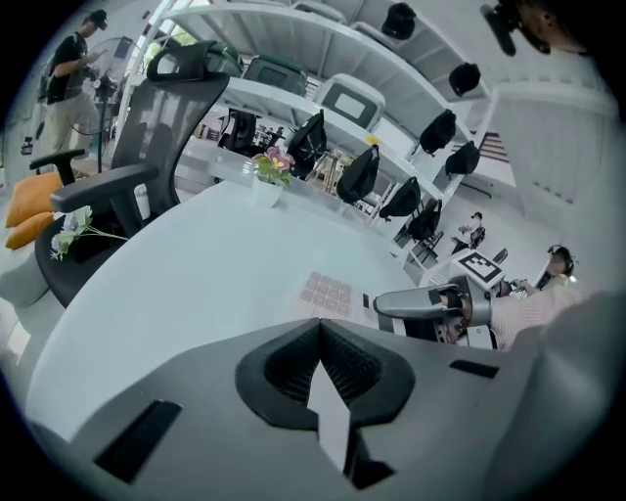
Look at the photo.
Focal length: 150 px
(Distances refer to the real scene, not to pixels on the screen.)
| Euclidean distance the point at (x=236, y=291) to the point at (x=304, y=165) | 55 cm |
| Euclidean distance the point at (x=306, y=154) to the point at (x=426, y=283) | 116 cm |
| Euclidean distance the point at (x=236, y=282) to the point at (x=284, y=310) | 7 cm |
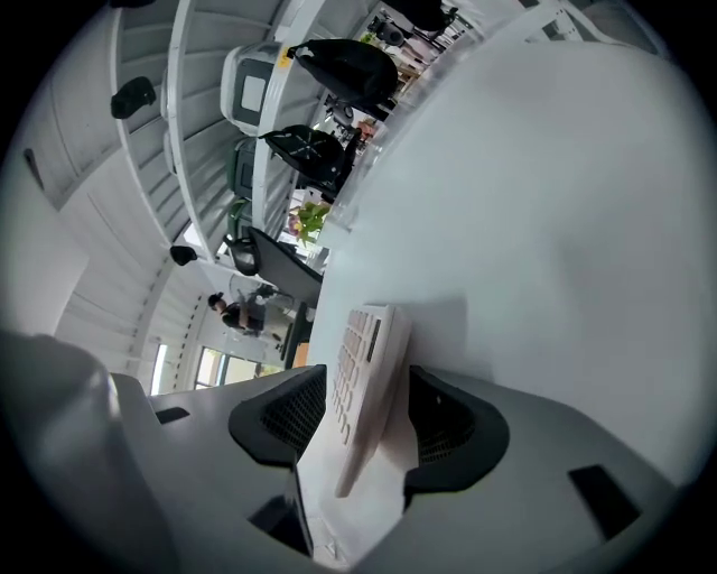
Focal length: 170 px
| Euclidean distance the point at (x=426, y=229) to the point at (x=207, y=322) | 500 cm |
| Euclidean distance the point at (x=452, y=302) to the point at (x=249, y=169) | 93 cm |
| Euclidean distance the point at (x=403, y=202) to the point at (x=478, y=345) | 19 cm |
